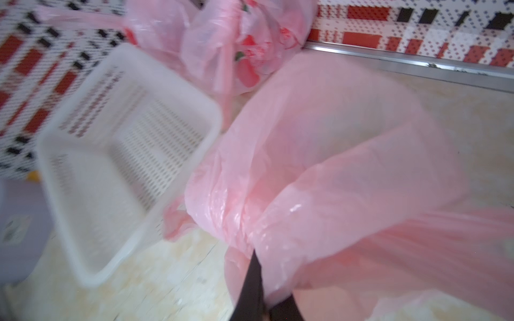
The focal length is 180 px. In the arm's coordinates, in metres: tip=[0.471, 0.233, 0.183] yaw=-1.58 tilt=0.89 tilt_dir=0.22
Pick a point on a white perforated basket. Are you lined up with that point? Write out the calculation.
White perforated basket: at (125, 155)
Going straight down, the gripper lands at: (291, 248)
Error right in the picture ~ -0.349 m
Error up in the picture ~ 0.165 m
Picture right, in the arm's axes = (cos(yaw), sin(yaw)) = (cos(-1.58), sin(-1.58)) = (-0.009, -1.000)
Picture up, in the arm's axes = (-sin(yaw), cos(yaw)) = (1.000, -0.009)
Move = error right * picture right + error up * picture up = -0.349 * (-0.009, -1.000) + 0.165 * (1.000, -0.009) = (0.168, 0.348) m
Target = tip + move = (0.471, 0.233) + (0.168, 0.348) = (0.639, 0.581) m
Length of the move = sqrt(0.168**2 + 0.348**2) = 0.386 m
Lined up (within 0.02 m)? 0.386 >= 0.02, so no
